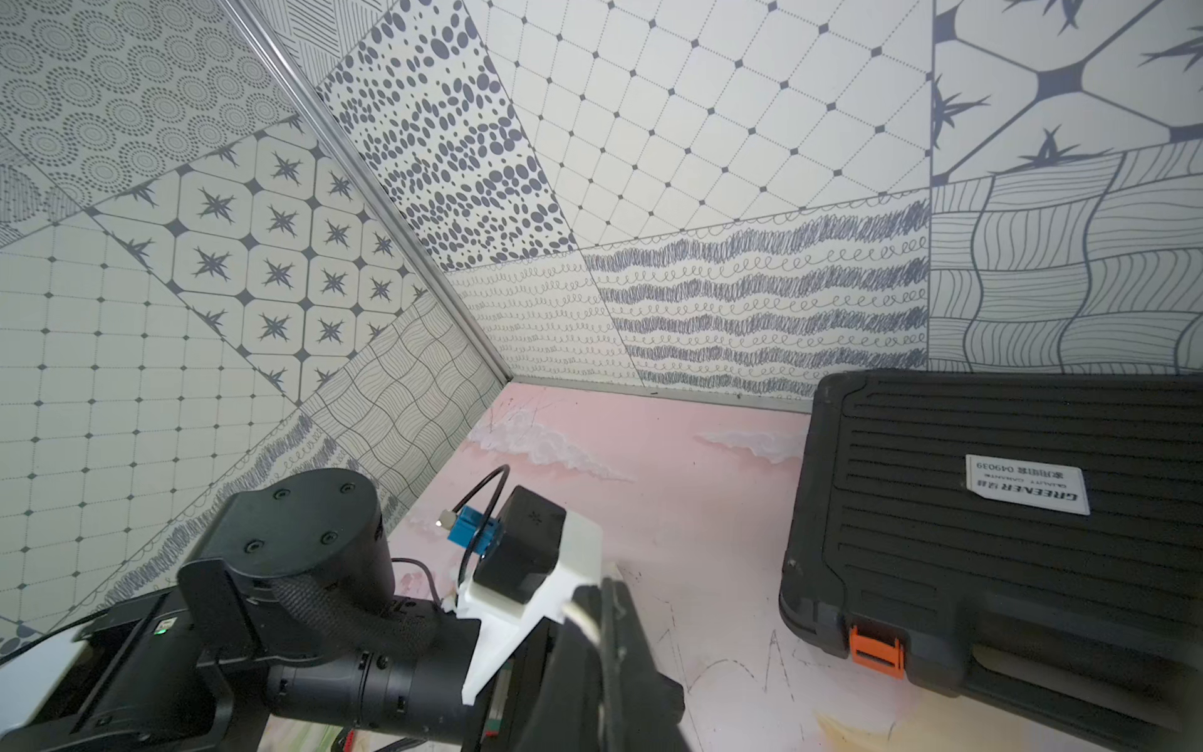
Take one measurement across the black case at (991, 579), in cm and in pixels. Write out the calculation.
Physical span ~ 27.0 cm
Opposite edges: (989, 703), (996, 374)
Span in pixels = sqrt((996 - 989)**2 + (703 - 374)**2) = 329 px
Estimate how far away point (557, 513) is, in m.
0.189
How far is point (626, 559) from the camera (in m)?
0.541
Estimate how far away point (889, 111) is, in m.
0.347
